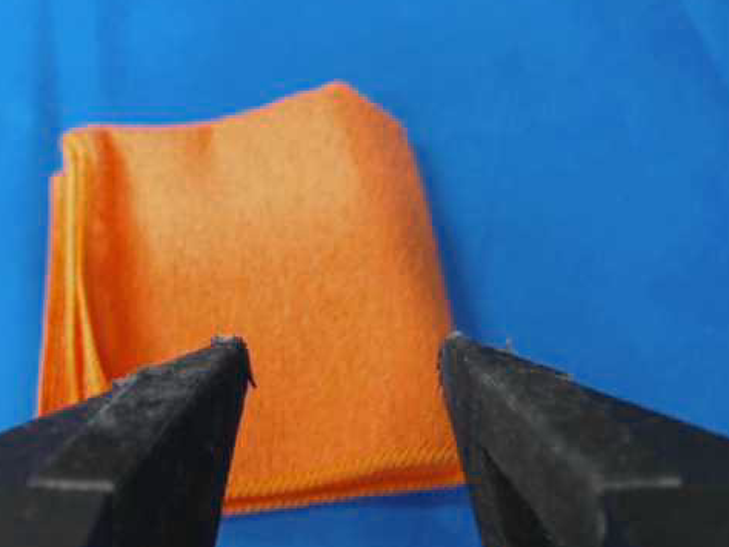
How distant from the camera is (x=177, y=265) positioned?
0.371m

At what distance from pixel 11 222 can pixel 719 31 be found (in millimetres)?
305

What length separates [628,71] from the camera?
0.424 meters

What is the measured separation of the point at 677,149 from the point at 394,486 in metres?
0.181

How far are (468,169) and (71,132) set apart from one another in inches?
6.27

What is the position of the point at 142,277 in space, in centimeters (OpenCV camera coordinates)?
(-8.2, 0.1, 36.9)

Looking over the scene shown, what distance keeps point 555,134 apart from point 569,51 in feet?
0.153

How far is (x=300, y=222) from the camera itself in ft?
1.225

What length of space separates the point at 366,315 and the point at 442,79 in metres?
0.127

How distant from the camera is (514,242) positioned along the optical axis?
0.378 metres

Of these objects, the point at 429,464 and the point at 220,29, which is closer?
the point at 429,464

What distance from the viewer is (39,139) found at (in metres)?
0.416

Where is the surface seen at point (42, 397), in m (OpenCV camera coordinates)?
(-0.112, 0.043, 0.342)

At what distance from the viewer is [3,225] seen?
0.391 meters

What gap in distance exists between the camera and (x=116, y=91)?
428mm

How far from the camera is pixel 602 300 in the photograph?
36.3cm

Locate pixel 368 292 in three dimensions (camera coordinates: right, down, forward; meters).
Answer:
(0.001, 0.007, 0.352)

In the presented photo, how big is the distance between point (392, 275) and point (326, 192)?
4.6 centimetres

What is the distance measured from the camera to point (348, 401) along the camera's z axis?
333mm
